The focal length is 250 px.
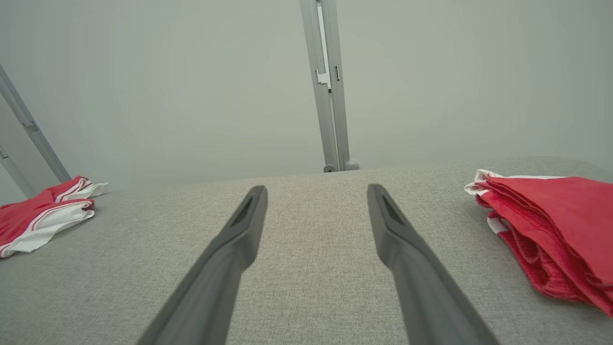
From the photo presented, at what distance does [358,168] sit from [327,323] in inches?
22.76

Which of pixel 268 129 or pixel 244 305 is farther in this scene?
pixel 268 129

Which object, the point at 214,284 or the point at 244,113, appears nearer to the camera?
the point at 214,284

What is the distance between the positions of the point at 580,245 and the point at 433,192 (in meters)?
0.166

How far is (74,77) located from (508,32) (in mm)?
1165

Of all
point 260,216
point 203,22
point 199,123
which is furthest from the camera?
point 199,123

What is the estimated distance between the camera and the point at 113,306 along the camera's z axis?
0.815 ft

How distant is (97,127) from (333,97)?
771 mm

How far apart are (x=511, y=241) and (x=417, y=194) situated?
117mm

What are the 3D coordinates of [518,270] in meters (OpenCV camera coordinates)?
(0.186, 0.086, 0.214)

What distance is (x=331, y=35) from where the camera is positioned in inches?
23.43

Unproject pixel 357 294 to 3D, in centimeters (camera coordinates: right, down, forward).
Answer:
(4.5, 10.6, 21.9)

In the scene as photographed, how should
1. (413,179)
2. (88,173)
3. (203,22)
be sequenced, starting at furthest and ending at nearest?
1. (88,173)
2. (203,22)
3. (413,179)

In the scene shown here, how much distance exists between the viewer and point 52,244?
14.72 inches

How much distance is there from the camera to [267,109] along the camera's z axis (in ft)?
2.293

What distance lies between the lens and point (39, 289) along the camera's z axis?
28.7 cm

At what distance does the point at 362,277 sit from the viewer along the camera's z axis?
0.232 meters

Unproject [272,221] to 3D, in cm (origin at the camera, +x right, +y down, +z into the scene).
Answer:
(-4.4, 6.4, 32.9)

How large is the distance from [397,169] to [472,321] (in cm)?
38.6

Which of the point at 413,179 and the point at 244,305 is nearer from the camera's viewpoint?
the point at 244,305

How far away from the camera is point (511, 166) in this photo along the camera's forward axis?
37.9cm

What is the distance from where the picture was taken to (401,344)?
180 millimetres

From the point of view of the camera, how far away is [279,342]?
195 mm
